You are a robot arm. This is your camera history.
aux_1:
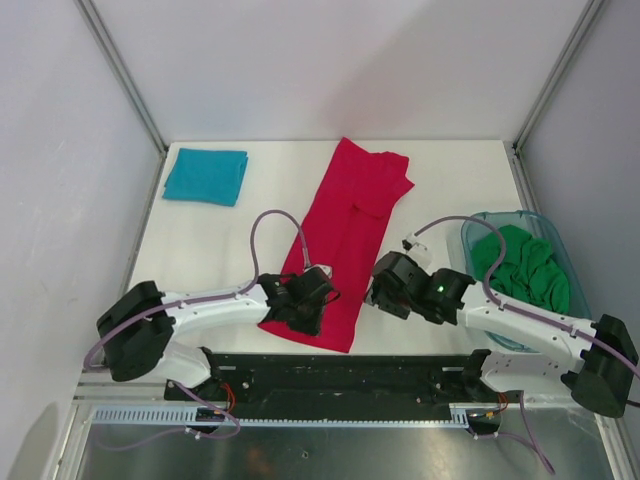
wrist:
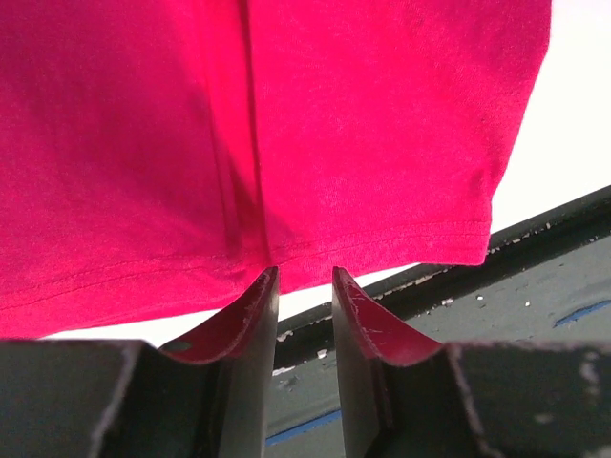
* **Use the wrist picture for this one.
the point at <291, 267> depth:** 158 mm
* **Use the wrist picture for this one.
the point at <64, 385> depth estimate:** 31 mm
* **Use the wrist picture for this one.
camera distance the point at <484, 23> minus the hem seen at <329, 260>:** -39 mm
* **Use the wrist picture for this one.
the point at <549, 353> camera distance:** 33 mm
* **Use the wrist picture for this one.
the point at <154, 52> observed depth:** 111 mm
